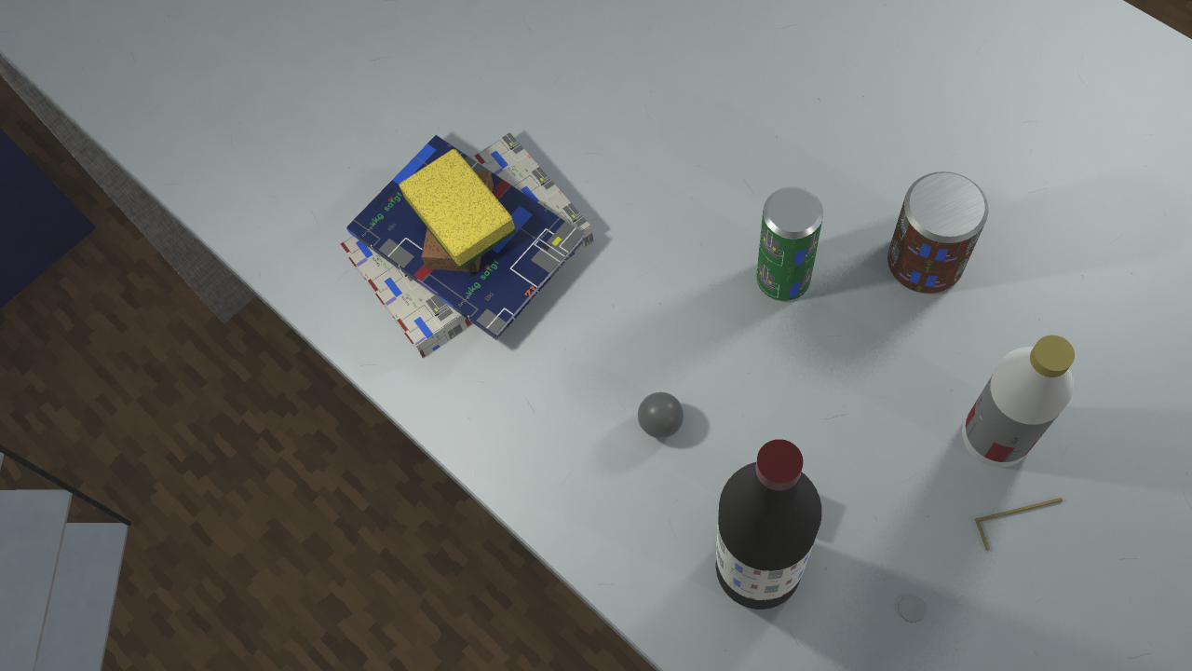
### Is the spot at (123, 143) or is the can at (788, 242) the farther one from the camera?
The spot at (123, 143)

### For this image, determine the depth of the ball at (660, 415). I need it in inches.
41.2 inches

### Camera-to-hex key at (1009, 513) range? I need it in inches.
40.3 inches

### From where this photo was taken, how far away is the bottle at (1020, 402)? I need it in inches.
36.2 inches

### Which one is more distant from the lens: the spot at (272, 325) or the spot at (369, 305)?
The spot at (272, 325)

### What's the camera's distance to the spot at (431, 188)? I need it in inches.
43.3 inches

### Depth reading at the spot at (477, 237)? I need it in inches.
42.3 inches

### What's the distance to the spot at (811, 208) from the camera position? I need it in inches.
40.0 inches

